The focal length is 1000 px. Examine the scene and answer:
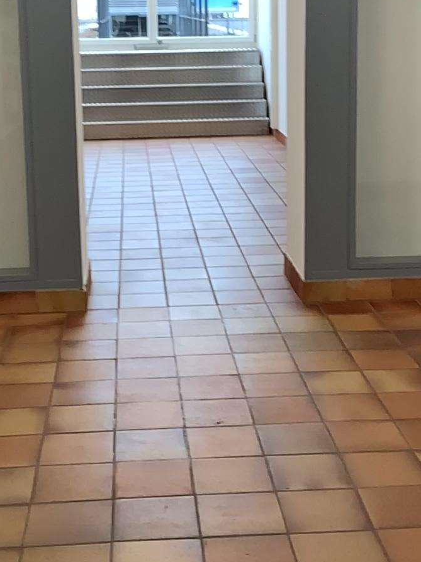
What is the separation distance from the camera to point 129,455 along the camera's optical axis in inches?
137

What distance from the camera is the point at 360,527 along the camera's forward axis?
119 inches

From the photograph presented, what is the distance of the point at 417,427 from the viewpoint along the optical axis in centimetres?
366

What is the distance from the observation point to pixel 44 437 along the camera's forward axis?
363cm

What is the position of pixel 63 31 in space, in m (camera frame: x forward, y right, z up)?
(4.75, -0.71, 1.20)

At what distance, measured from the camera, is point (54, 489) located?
128 inches

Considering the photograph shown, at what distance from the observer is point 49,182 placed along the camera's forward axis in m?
4.93

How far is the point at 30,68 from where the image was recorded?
188 inches

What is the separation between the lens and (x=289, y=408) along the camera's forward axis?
3848 mm

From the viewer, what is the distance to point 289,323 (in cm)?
479
